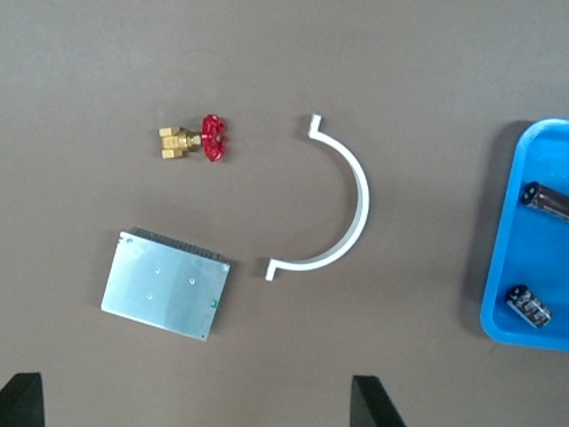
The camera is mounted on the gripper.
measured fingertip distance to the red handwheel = 42.6 centimeters
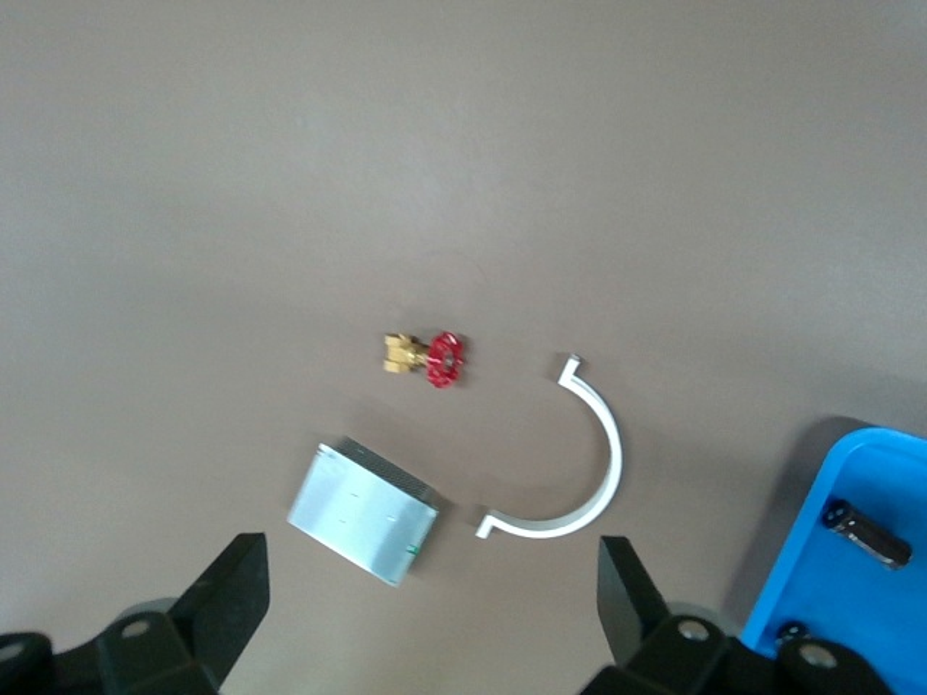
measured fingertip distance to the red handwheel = 34.7 centimeters
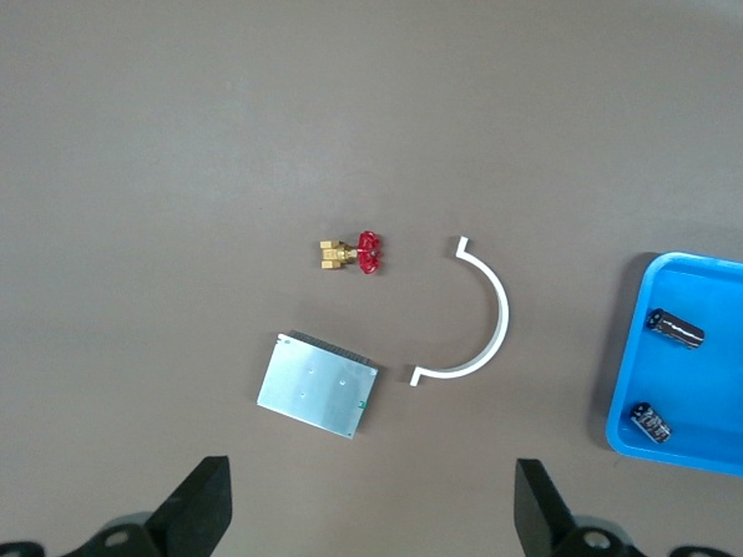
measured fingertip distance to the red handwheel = 43.0 centimeters
